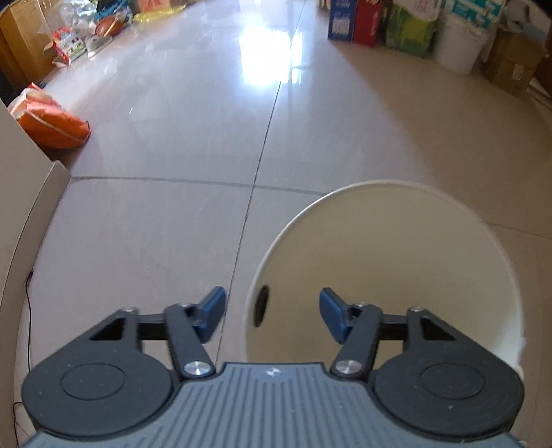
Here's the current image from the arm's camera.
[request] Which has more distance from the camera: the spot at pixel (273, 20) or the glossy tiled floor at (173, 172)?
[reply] spot at pixel (273, 20)
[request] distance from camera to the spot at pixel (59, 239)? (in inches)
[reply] 18.4
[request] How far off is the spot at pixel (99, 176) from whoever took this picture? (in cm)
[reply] 55.2
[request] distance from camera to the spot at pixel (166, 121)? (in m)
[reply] 0.637
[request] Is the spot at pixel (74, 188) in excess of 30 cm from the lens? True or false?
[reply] True
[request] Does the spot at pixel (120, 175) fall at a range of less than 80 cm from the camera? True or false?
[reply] True
